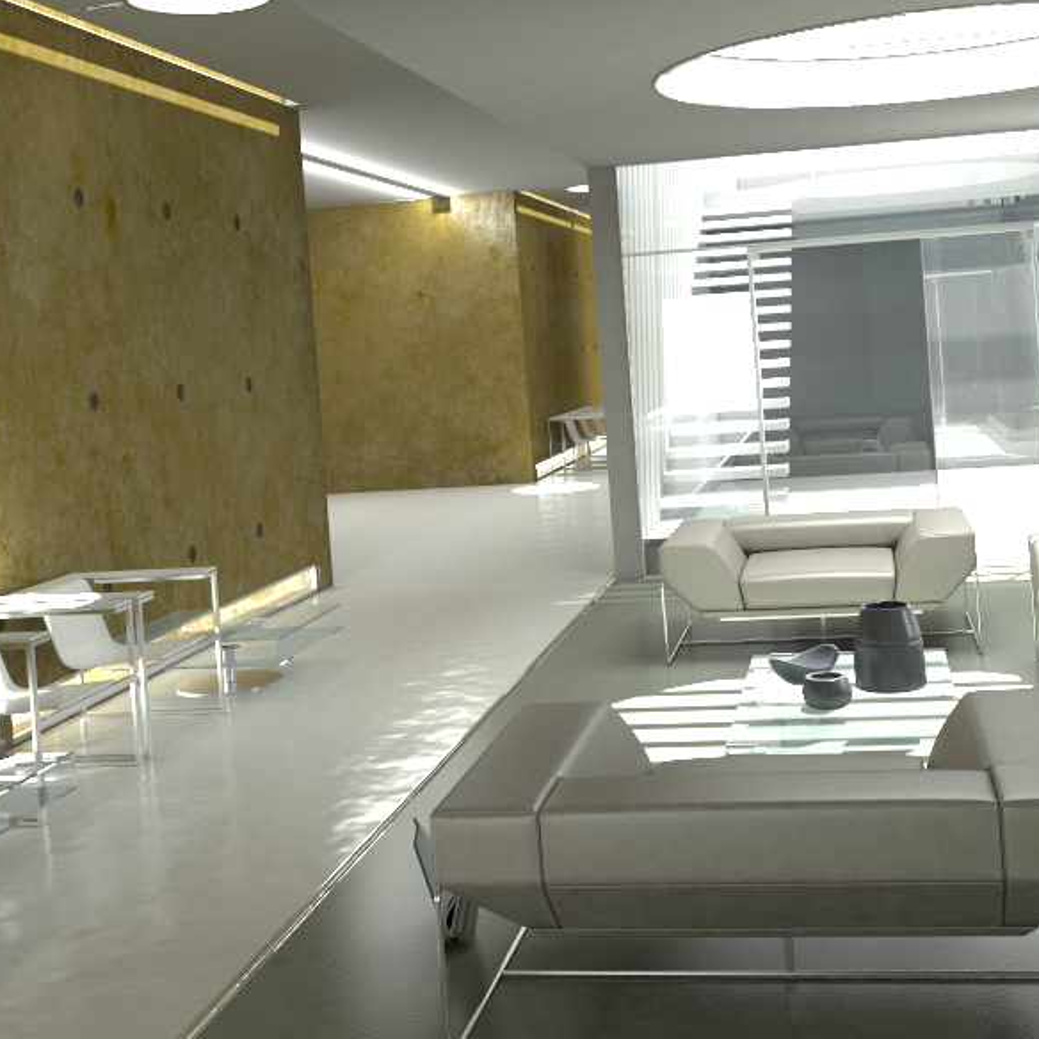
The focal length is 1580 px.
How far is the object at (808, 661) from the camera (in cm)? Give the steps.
Edge pixels: (771, 668), (839, 653)
True size ~ 26.8 cm
Size in pixels = sqrt((839 - 771)**2 + (668 - 653)**2) = 70 px
Distance = focal length * true size / size in pixels = 1580 * 26.8 / 70 = 604.9 cm
